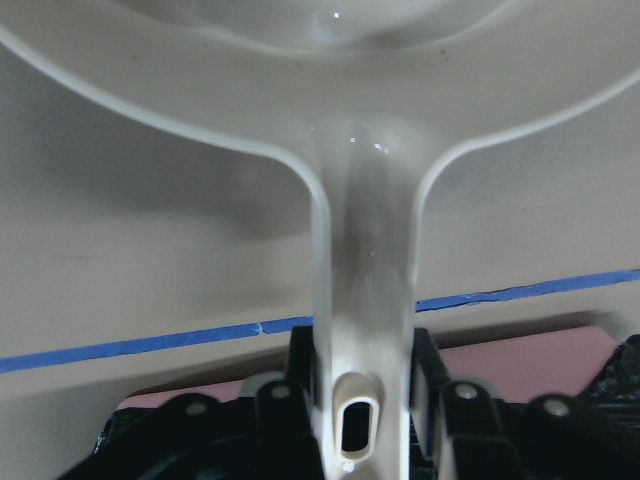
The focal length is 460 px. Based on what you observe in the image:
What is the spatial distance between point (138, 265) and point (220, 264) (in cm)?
3.4

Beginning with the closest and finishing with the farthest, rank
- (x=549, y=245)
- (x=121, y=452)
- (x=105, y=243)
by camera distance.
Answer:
(x=121, y=452) < (x=105, y=243) < (x=549, y=245)

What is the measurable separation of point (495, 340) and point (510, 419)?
0.562 ft

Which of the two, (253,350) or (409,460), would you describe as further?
(253,350)

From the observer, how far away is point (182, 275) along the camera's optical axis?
0.660ft

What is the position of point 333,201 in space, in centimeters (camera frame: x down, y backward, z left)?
(-1.2, -14.8, -0.3)

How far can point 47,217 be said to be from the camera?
0.18 meters

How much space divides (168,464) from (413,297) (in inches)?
3.31

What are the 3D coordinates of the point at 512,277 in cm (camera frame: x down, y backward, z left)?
(2.0, -23.9, -9.7)

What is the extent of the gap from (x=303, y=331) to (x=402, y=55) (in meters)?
0.10

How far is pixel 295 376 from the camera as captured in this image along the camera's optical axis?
0.12 meters

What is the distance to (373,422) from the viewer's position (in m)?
0.15

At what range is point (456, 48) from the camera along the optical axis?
0.16m

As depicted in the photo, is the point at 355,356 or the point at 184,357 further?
the point at 184,357

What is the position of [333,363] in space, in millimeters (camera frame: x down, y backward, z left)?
(40, -150, -3)

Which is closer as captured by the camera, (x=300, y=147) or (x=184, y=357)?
(x=300, y=147)

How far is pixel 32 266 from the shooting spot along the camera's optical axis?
0.608 feet

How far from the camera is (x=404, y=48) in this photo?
0.16 m

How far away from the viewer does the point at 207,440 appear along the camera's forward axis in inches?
3.79

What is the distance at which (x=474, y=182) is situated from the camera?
206mm

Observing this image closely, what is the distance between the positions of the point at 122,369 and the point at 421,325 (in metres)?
0.15

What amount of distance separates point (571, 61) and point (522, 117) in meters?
0.03

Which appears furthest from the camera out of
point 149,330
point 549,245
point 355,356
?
point 549,245
